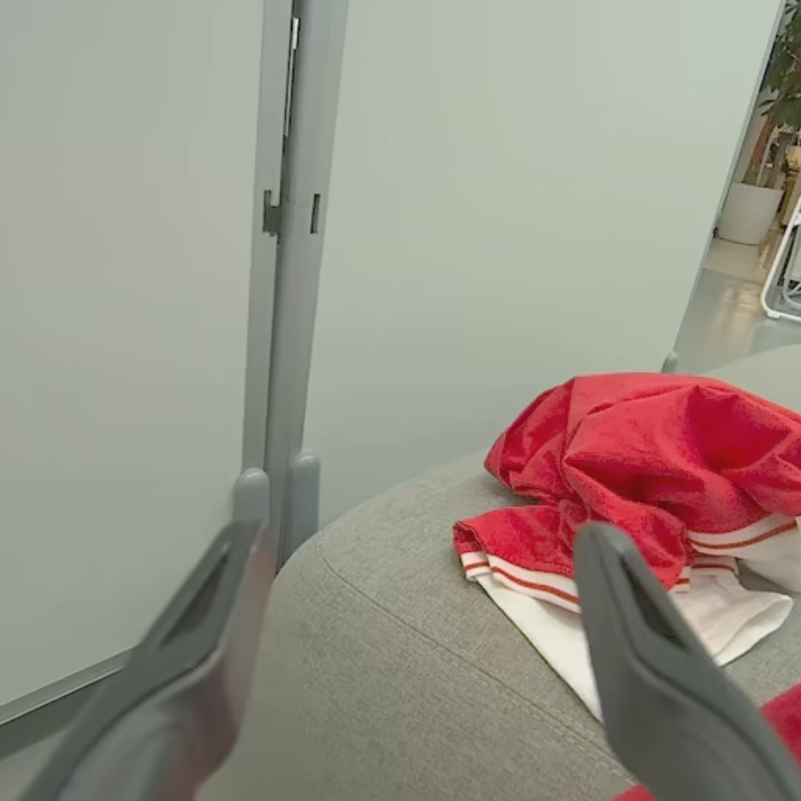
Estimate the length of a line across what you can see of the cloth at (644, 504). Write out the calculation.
Physical size ≈ 20.6 cm
Opposite edges: (544, 393), (764, 635)
Apparent size = √((764 − 544)² + (635 − 393)²) = 327 px
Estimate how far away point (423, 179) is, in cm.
77.0
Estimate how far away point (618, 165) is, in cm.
103.8
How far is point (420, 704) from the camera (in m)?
0.403
